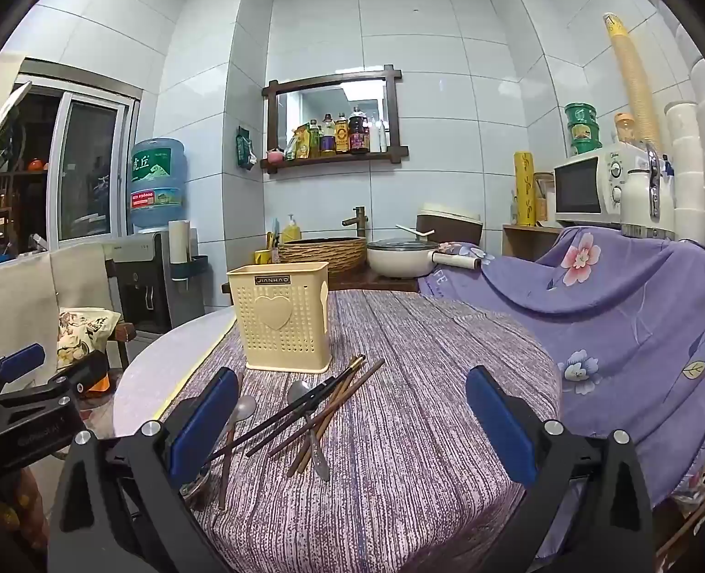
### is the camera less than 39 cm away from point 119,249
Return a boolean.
false

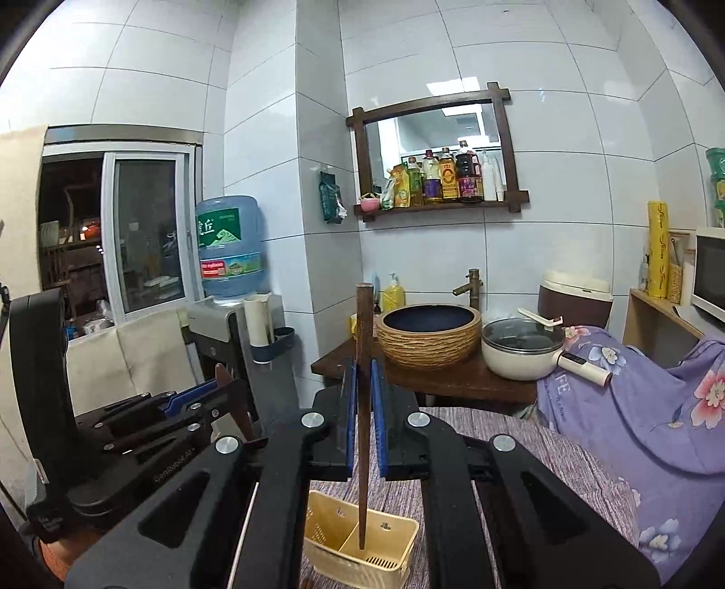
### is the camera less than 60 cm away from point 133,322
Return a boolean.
false

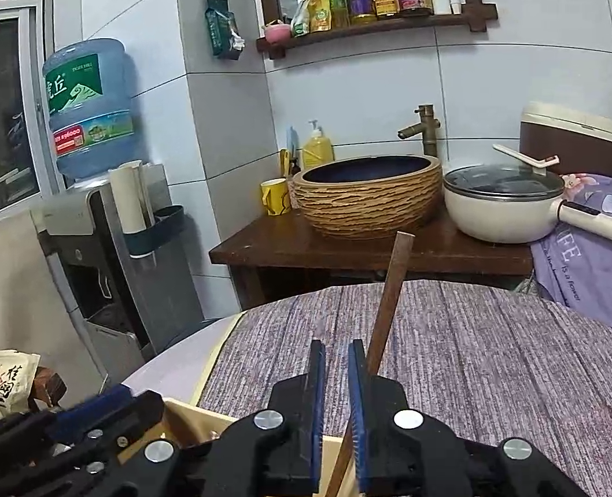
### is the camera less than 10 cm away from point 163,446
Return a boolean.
true

